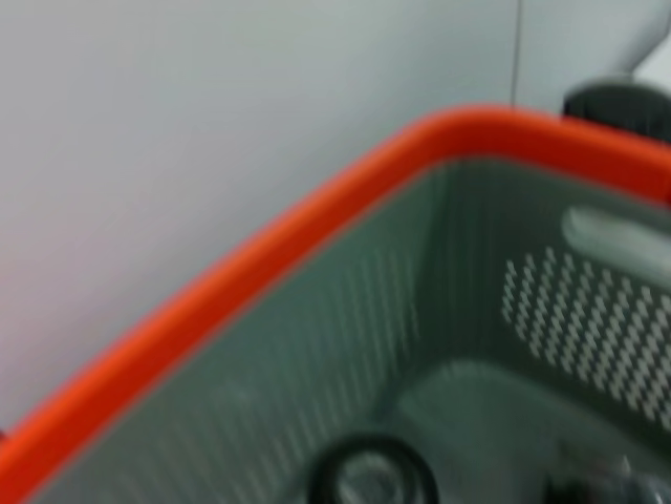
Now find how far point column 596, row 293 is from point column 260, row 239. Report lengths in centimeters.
18.7 centimeters.

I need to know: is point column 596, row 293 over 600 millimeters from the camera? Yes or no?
No.

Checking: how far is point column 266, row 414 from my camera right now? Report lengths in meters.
0.334 meters.

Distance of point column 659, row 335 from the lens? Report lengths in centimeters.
33.3 centimeters.

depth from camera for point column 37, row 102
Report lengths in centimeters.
23.5 centimeters.

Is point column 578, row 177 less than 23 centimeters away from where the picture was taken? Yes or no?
No.

